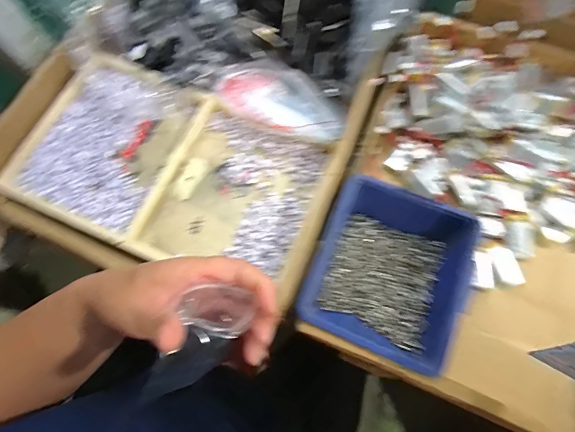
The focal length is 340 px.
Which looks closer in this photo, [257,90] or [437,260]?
[437,260]

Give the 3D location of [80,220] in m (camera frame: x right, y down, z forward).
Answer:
(-0.216, 0.004, 0.341)

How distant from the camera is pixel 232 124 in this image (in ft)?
1.282

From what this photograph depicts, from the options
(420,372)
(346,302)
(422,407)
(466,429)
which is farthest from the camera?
(422,407)

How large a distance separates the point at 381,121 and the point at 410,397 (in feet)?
2.801

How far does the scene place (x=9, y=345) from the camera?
9.64 inches

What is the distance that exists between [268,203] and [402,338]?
0.179 metres

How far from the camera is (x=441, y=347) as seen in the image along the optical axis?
279mm

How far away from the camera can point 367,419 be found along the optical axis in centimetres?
95.5

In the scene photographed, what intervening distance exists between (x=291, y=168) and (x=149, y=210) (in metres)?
0.159

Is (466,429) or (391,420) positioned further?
(391,420)

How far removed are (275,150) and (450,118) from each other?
7.39 inches

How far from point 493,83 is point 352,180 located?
0.653 feet

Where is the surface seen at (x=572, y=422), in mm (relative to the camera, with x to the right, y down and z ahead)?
(239, 174, 299)

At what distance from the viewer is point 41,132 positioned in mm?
371

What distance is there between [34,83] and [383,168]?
38.9cm

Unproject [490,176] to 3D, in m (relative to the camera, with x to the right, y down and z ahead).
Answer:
(0.210, -0.042, 0.365)

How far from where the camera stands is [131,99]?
387 millimetres

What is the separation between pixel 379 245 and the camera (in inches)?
13.43

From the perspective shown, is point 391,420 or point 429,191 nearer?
point 429,191

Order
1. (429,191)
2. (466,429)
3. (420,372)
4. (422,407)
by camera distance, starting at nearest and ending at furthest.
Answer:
(420,372) < (429,191) < (466,429) < (422,407)

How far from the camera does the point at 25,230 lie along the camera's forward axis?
32.0cm

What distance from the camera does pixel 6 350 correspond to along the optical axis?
0.244m
